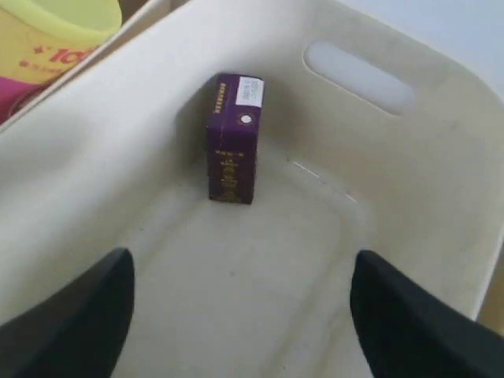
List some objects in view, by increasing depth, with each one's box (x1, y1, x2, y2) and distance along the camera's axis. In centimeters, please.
- yellow and pink container: [0, 0, 121, 124]; 14.7 cm
- white plastic bin: [0, 0, 504, 378]; 20.8 cm
- purple box: [206, 74, 264, 204]; 21.9 cm

